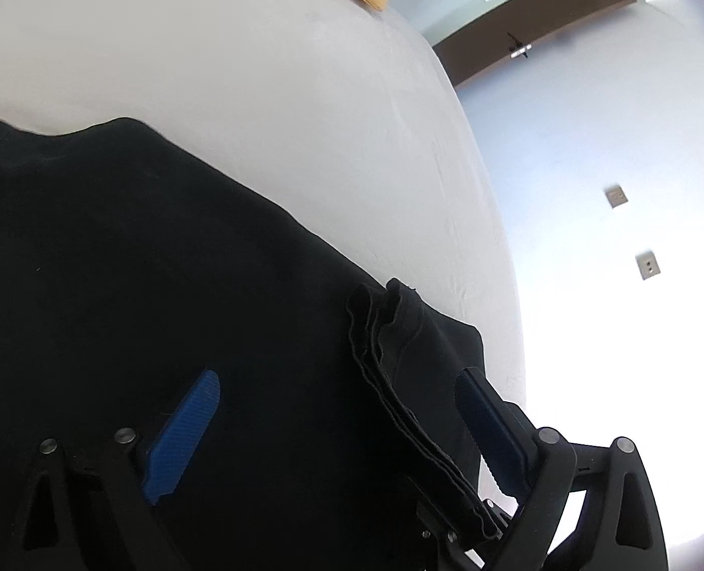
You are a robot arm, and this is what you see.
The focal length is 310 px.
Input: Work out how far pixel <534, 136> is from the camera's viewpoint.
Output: 1.61 m
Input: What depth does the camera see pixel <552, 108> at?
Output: 1.53 m
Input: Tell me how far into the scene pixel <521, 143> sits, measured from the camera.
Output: 1.67 m
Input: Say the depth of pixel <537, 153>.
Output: 1.56 m
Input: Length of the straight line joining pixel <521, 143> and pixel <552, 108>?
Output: 0.39 m
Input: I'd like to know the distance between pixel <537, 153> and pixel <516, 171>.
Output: 0.20 m
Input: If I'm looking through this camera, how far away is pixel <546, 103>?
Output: 1.57 m
